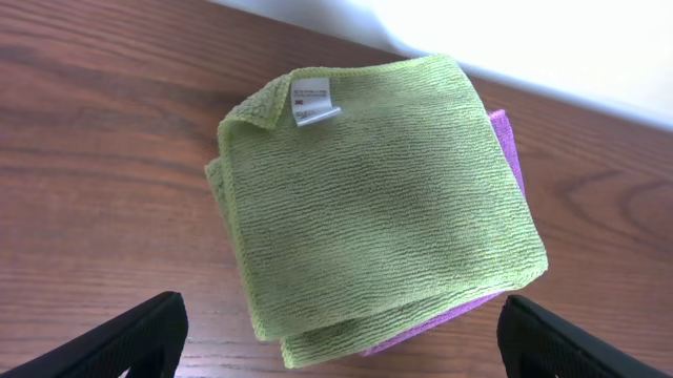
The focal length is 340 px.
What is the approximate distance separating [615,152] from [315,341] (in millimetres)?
429

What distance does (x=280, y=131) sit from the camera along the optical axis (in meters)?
0.16

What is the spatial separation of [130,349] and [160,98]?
232 millimetres

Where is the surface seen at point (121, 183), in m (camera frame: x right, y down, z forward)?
(-0.156, -0.004, 0.243)

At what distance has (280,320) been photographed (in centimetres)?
14.9

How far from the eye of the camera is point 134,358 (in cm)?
7.4

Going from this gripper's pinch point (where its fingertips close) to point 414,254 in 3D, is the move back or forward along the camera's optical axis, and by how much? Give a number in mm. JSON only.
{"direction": "forward", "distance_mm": 63}

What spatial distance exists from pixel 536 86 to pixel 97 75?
0.42 m

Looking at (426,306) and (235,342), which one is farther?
(235,342)

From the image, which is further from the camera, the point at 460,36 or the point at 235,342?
the point at 460,36

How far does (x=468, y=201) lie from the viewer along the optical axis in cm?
16.6

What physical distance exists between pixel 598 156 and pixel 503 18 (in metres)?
0.21

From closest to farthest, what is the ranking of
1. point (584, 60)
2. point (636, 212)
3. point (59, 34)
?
1. point (59, 34)
2. point (584, 60)
3. point (636, 212)

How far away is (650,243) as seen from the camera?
0.39 m

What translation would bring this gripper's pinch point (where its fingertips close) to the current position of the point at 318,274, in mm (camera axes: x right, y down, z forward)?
(-9, 5, 61)

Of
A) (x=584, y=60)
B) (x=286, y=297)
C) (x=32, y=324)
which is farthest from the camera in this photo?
(x=584, y=60)

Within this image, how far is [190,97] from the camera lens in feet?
0.87

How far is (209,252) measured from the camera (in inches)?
9.98

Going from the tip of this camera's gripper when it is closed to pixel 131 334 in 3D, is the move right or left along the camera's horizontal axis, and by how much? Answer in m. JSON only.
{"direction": "left", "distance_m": 0.043}

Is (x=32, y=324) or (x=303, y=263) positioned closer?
(x=303, y=263)

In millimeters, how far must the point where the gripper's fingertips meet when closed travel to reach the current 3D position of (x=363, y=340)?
74

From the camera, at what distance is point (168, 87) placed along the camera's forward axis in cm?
26.1

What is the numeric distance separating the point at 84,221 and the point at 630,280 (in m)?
0.52

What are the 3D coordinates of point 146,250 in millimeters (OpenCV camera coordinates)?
(-137, 44, 242)

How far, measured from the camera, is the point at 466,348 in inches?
12.01

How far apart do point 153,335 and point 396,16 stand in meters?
0.31

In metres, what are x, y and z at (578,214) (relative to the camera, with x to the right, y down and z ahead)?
(0.259, 0.028, 0.366)
